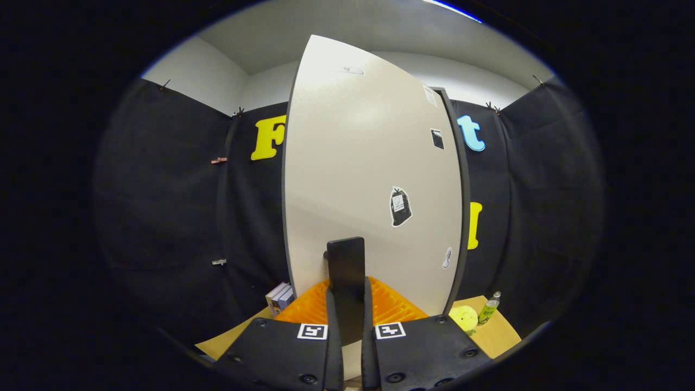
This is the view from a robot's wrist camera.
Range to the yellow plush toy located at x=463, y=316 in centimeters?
46.2 cm
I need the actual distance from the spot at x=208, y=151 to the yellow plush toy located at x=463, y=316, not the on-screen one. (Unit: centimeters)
158.9 cm
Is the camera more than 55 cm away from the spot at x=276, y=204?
yes
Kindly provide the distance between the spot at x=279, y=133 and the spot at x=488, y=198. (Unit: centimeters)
129.6 cm
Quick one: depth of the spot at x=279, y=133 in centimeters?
88.0 cm
